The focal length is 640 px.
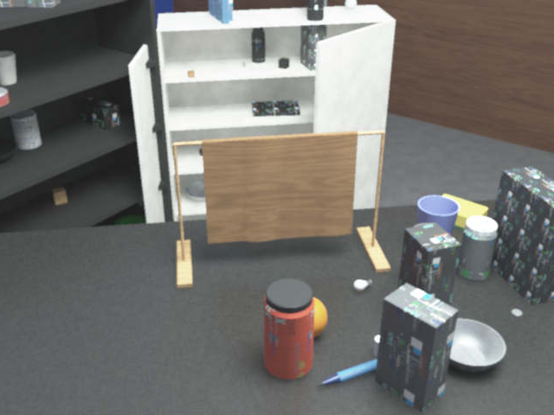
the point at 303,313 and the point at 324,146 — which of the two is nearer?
the point at 303,313

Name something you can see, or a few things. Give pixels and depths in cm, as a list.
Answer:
- jar [477, 248]: 124.6 cm
- marker [351, 373]: 104.3 cm
- box [415, 346]: 95.0 cm

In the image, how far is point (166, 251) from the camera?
1.377 m

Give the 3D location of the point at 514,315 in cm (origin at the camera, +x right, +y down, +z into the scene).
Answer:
(44.0, 20.0, 119.7)

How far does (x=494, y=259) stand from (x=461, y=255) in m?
0.083

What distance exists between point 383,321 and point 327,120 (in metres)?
1.307

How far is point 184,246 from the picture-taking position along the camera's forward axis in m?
1.370

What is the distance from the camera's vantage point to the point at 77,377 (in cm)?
104.8

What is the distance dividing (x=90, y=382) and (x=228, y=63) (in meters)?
1.661

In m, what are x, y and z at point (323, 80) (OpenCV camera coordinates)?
(0.152, -0.418, 2.105)

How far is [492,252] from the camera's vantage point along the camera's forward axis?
1.262m

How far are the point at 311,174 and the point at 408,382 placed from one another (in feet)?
1.477

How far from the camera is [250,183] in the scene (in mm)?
1247

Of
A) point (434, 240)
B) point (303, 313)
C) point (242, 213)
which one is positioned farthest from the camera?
point (242, 213)

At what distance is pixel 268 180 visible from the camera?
124.9 cm

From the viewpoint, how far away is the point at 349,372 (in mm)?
1043

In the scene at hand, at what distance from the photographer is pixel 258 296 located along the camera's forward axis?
1.239 meters

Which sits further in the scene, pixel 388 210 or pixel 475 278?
pixel 388 210
